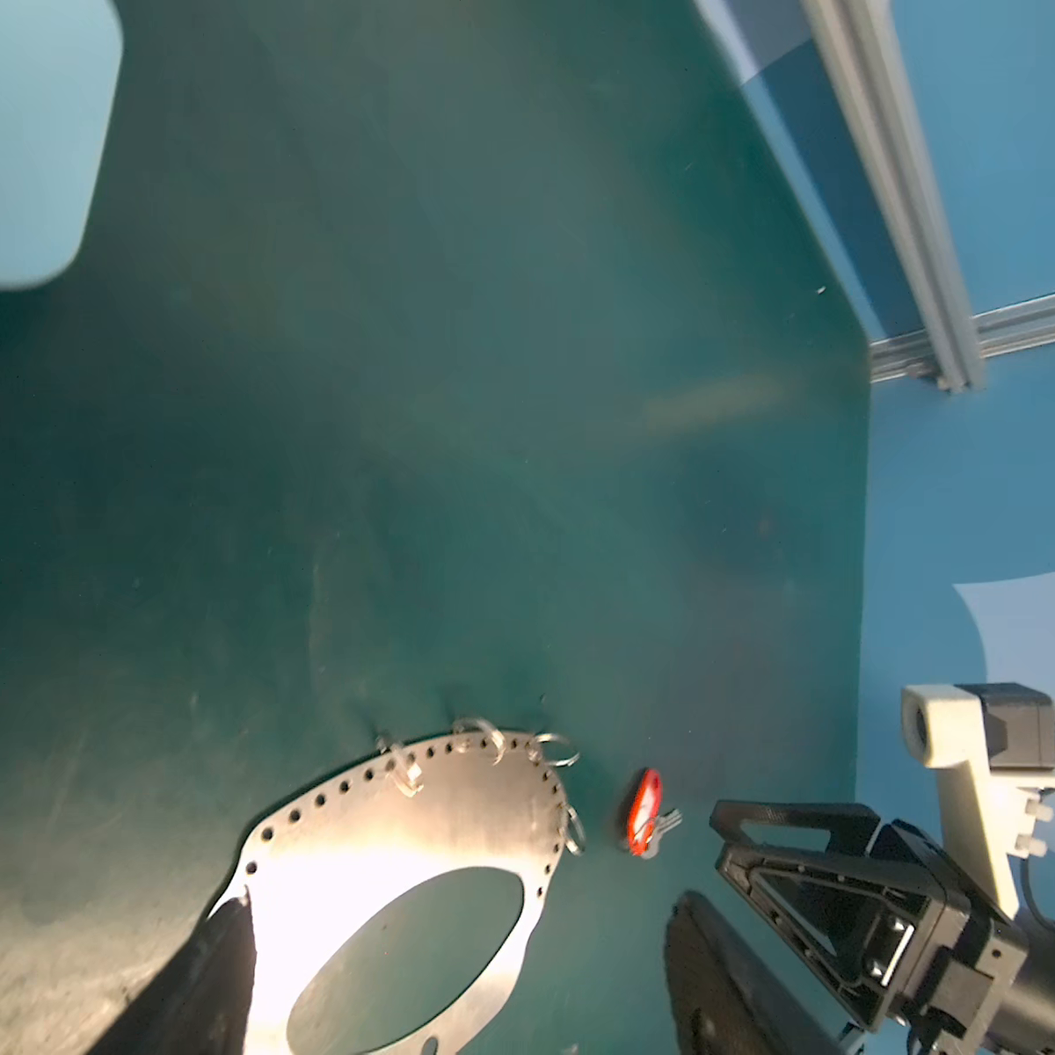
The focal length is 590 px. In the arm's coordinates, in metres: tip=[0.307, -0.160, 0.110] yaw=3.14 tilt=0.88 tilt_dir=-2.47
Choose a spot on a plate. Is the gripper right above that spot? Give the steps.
Plate: at (405, 823)
Going straight down, the gripper lands at: (205, 786)
Error right in the picture ~ 0.072 m
Error up in the picture ~ -0.027 m
Picture right, in the arm's axes = (cos(yaw), sin(yaw)) = (cos(3.14), sin(3.14)) = (-1.000, 0.002)
Picture up, in the arm's axes = (-sin(yaw), cos(yaw)) = (-0.002, -1.000)
Move = error right * picture right + error up * picture up = 0.072 * (-1.000, 0.002) + (-0.027) * (-0.002, -1.000) = (-0.072, 0.027) m
New position = tip + move = (0.307, -0.160) + (-0.072, 0.027) = (0.235, -0.133) m
Length of the move = sqrt((-0.072)**2 + 0.027**2) = 0.077 m
Lined up (within 0.02 m)? 0.077 >= 0.02, so no
